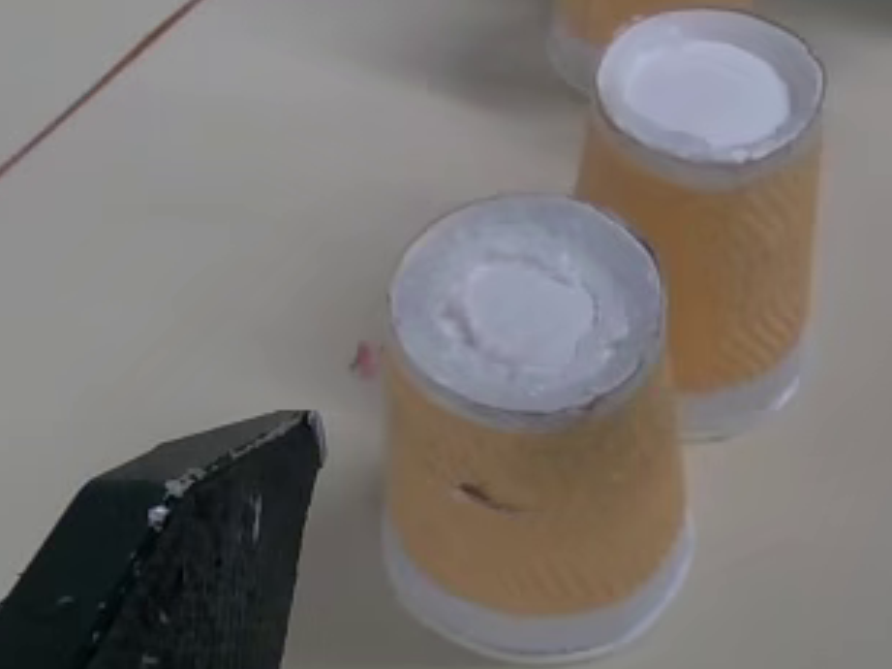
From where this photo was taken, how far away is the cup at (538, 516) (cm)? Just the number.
20.9
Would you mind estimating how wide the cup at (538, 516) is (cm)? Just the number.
5.2
